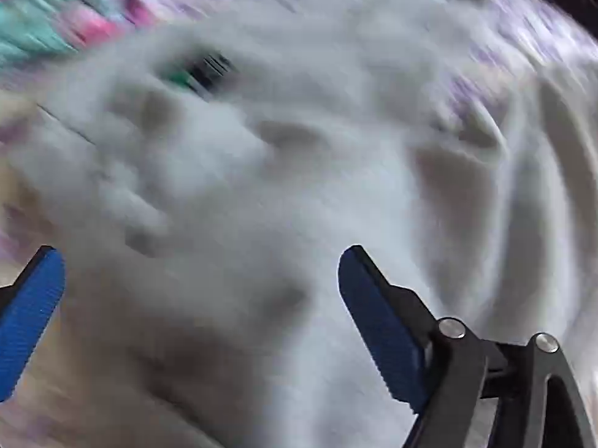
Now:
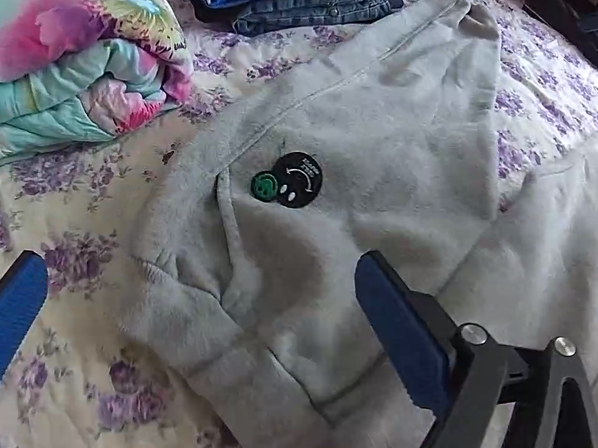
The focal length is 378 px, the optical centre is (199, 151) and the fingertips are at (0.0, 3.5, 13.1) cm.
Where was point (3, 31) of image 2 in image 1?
out of view
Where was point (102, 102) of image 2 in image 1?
[71, 21]
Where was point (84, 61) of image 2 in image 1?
out of view
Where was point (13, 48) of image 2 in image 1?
out of view
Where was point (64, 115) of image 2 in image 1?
[39, 30]
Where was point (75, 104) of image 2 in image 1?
[48, 21]
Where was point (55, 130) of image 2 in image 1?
[30, 42]
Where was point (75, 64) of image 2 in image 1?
out of view
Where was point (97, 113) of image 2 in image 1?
[66, 30]
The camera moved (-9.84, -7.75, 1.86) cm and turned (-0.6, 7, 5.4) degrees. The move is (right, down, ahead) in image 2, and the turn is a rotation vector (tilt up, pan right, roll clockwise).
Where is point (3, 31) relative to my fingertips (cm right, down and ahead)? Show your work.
In image 1: out of view, so can't triangulate
Estimated depth ≈ 26.9 cm
Right of the camera ≈ -16.1 cm
Down from the camera ≈ -9.8 cm
From the fingertips = (right, down, depth) − fingertips = (-16.1, -9.8, 26.9) − (0.0, 3.5, 13.1) = (-16.1, -13.3, 13.8) cm
Is that point where the fingertips would close? no
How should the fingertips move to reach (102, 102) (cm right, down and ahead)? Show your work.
In image 1: (71, 21)
Lens distortion: too large to triangulate
Estimated depth ≈ 29.8 cm
Right of the camera ≈ -7.9 cm
Down from the camera ≈ -3.9 cm
From the fingertips = (right, down, depth) − fingertips = (-7.9, -3.9, 29.8) − (0.0, 3.5, 13.1) = (-7.9, -7.4, 16.7) cm
Is that point where the fingertips would close? no
